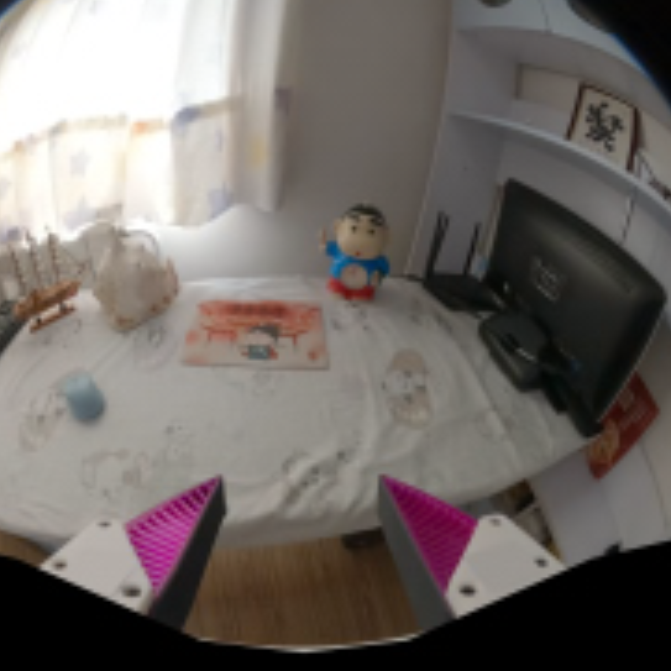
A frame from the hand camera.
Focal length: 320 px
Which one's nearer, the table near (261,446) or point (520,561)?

point (520,561)

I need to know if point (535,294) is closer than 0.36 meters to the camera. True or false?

false

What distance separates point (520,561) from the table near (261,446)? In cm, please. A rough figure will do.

around 40 centimeters

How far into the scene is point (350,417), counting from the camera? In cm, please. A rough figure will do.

around 49 centimeters

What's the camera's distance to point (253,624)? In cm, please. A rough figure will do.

around 69 centimeters

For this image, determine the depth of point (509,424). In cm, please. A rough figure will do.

around 53 centimeters

